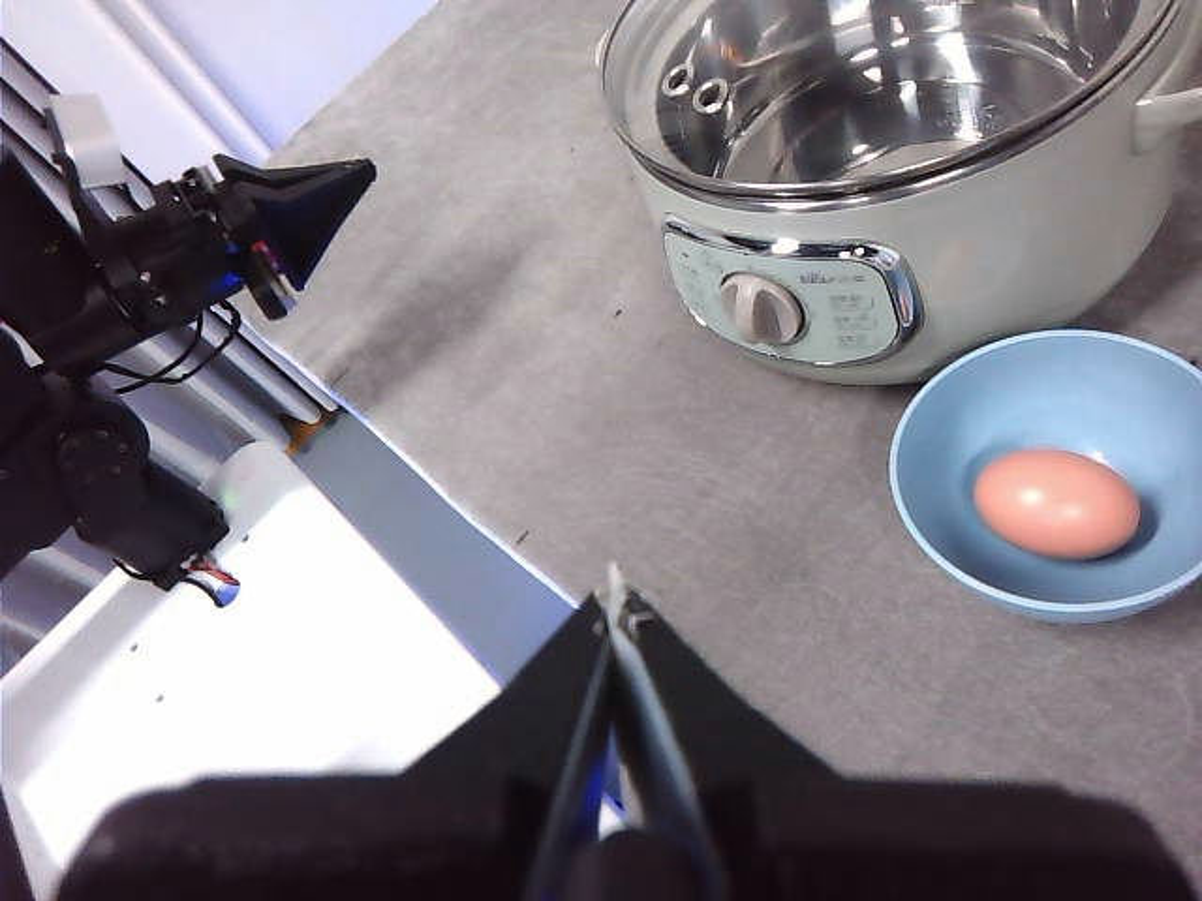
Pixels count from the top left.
Q1. Would the steamer get closer to the centre if the camera's view shifted right?
A1. yes

Q2. Panning which way, left or right, would be sensible if you want the steamer centred in the shot?
A2. right

